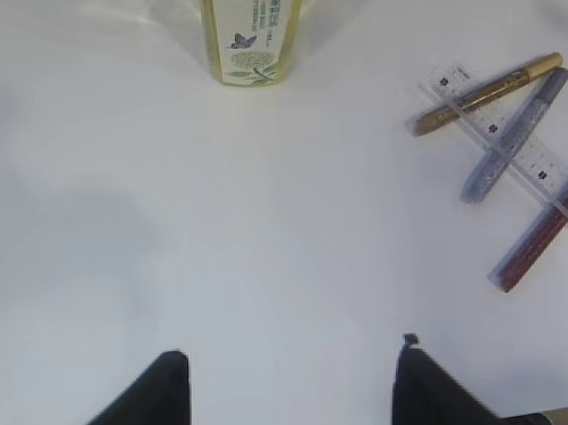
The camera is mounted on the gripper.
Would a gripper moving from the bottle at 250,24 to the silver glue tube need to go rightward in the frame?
yes

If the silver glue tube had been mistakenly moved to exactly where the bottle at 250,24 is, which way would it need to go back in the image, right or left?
right

